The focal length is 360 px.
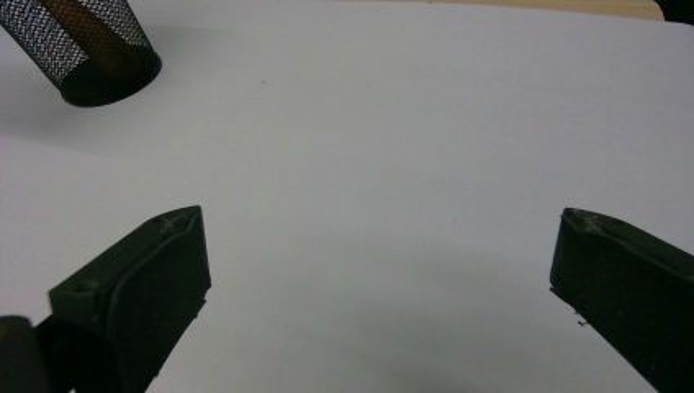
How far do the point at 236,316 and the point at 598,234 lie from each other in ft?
0.463

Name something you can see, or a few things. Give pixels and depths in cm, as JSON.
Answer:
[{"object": "cup", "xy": [81, 49], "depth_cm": 25.0}]

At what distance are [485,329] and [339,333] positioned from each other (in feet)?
0.198

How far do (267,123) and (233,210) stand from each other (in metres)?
0.073

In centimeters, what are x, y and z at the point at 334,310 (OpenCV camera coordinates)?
(-0.5, 5.1, 15.7)

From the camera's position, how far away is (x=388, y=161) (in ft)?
0.682

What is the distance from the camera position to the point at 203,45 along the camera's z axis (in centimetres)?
32.4

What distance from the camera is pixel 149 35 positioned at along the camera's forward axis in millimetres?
351

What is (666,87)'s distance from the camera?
221 mm

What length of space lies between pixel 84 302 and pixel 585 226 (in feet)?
0.312

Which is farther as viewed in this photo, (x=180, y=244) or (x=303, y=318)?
(x=303, y=318)

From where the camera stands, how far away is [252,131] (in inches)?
9.38

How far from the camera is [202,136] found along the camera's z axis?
24.1 cm

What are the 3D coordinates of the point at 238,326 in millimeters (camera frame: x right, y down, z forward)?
(-48, 58, 157)

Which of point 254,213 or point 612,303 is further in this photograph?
point 254,213

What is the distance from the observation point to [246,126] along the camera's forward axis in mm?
242

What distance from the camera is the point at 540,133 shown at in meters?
0.209

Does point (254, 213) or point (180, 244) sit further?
point (254, 213)
